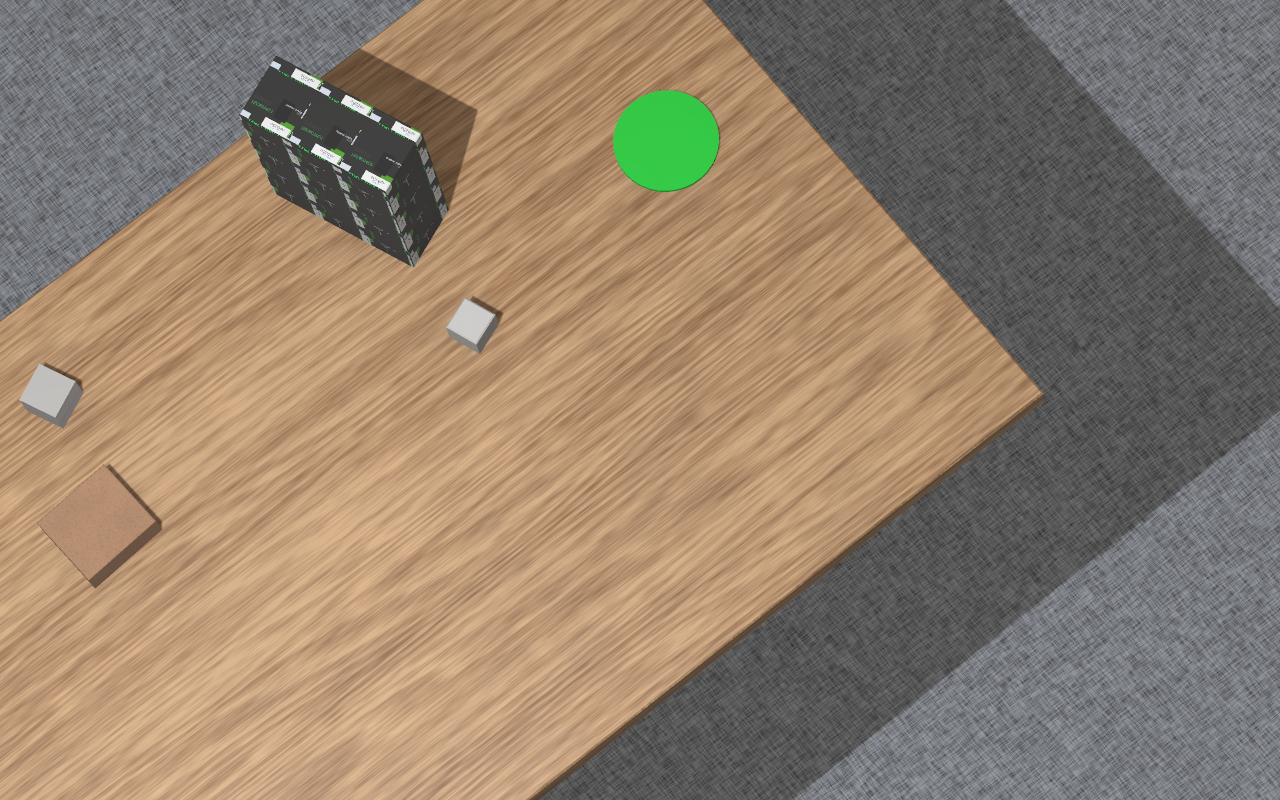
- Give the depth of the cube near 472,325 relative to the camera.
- Around 3.83m.
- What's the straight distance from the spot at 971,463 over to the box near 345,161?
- Around 1.26m.
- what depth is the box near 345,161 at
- Around 3.68m.
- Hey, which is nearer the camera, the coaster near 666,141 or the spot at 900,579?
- The coaster near 666,141.
